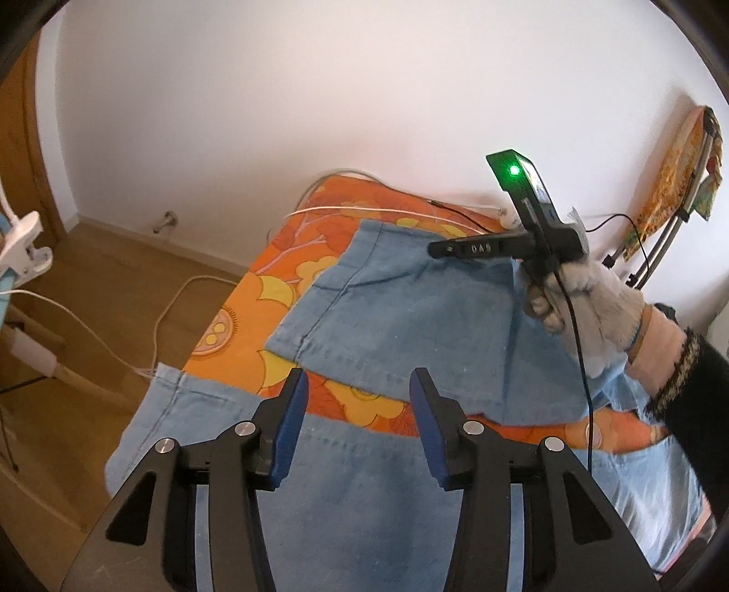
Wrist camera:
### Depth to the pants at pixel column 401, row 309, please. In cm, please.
Approximately 26.2 centimetres.

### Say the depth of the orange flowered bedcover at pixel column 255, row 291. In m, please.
Approximately 0.262 metres.

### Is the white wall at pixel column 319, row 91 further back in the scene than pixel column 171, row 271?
No.

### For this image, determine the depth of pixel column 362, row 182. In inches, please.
Approximately 18.2 inches.

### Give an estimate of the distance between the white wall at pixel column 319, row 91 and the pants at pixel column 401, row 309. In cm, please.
Approximately 39.7 centimetres.

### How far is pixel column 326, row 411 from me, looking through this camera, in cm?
Approximately 19.4 centimetres.

